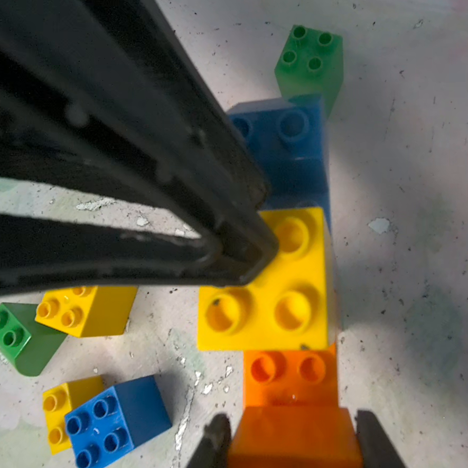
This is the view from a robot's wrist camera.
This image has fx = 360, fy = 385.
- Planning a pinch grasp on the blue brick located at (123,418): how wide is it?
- 1.2 inches
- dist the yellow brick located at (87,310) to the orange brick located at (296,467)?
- 6.6 inches
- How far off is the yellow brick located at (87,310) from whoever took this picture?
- 7.8 inches
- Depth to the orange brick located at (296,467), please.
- 2.9 inches
